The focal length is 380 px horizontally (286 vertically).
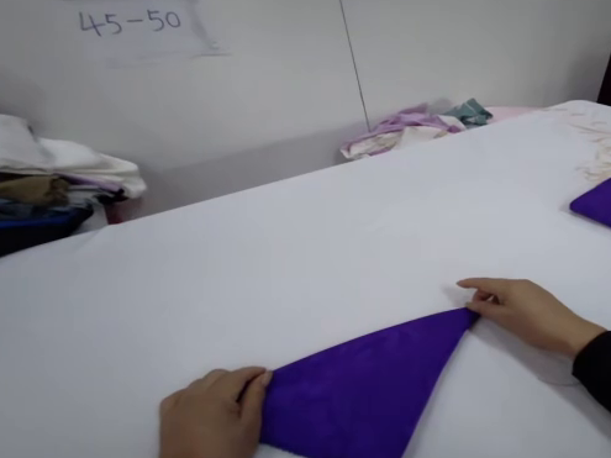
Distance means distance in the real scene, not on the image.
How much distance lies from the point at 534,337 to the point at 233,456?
0.284 metres

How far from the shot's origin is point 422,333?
0.405m

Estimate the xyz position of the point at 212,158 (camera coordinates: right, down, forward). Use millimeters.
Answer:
(-257, -285, 1247)

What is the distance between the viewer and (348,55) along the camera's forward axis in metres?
1.135

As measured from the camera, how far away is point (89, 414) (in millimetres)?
496

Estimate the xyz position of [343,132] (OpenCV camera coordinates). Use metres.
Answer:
(0.138, -0.447, 1.328)

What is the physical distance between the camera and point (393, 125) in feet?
4.253

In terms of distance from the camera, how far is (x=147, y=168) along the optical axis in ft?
3.959

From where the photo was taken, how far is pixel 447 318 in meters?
0.413

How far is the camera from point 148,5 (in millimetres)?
922

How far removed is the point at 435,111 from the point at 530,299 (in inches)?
47.34

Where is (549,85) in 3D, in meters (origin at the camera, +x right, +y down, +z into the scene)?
(1.063, -0.838, 1.428)

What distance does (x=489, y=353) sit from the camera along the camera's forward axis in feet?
1.235

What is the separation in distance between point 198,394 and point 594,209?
58.2 centimetres

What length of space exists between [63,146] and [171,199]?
1.252 ft

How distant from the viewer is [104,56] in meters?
0.956
